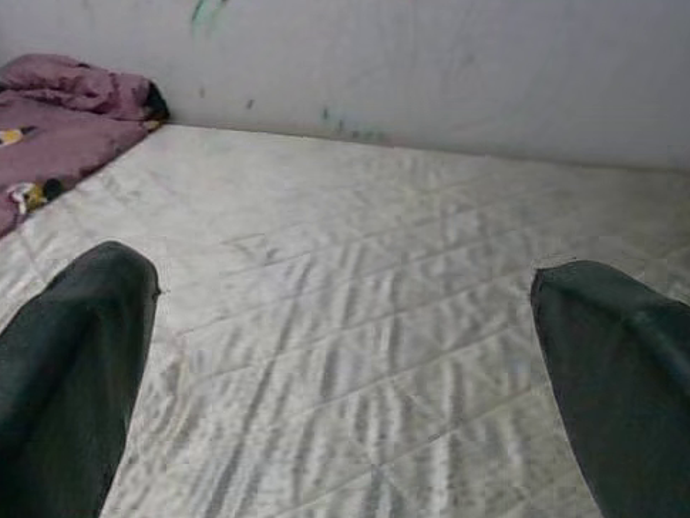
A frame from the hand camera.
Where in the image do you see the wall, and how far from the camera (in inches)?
(417, 19), 49.3 in
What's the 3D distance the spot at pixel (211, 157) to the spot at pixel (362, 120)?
About 14.6 in.
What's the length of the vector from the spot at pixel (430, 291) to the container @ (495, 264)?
I'd need a view that shows the container, and this one doesn't.
